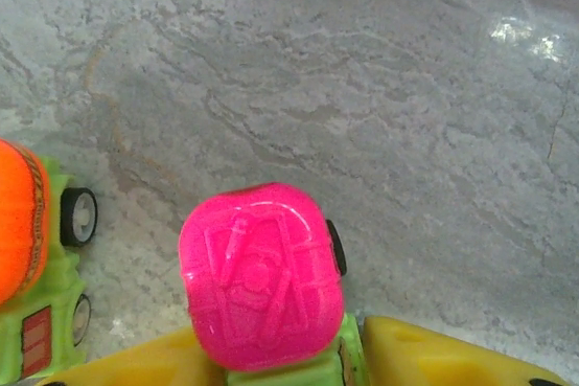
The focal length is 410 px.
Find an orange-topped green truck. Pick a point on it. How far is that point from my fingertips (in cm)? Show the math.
Where the fingertips would meet: pixel (297, 338), depth ≈ 9.3 cm
Orange-topped green truck: pixel (23, 214), depth ≈ 6.5 cm
Ahead = object depth − fingertip depth = 6.5 − 9.3 = -2.8 cm
Right of the fingertips ≈ -4.4 cm
Down from the fingertips ≈ -3.0 cm
Straight-line distance = √(ahead² + right² + down²) = √((-2.8)² + (-4.4)² + (-3.0)²) = 6.0 cm
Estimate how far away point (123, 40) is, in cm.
9.6
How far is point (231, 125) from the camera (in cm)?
9.7
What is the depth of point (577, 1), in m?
0.10
